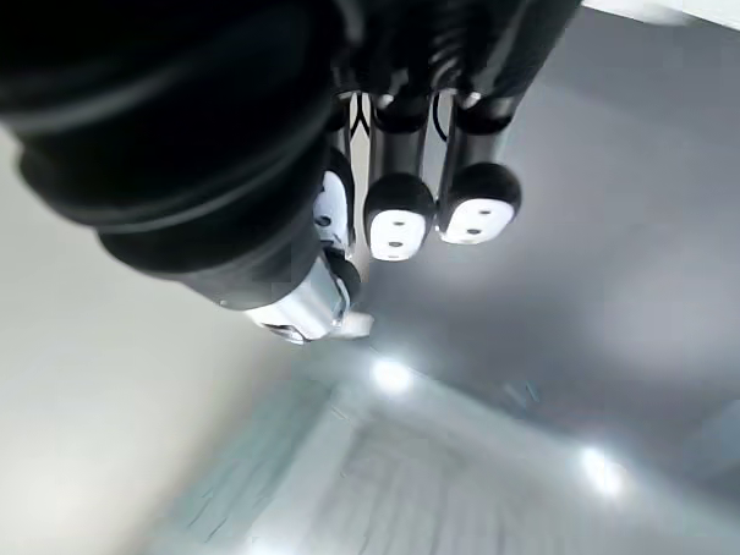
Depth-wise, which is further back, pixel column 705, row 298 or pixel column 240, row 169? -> Pixel column 705, row 298, by depth.
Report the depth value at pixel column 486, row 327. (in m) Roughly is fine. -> Around 2.0 m.
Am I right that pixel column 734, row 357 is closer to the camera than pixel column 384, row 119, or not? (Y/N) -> N
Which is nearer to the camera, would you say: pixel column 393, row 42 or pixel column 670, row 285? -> Pixel column 393, row 42 is the nearer one.
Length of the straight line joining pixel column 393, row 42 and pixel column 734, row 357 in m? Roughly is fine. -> I get 2.3 m.
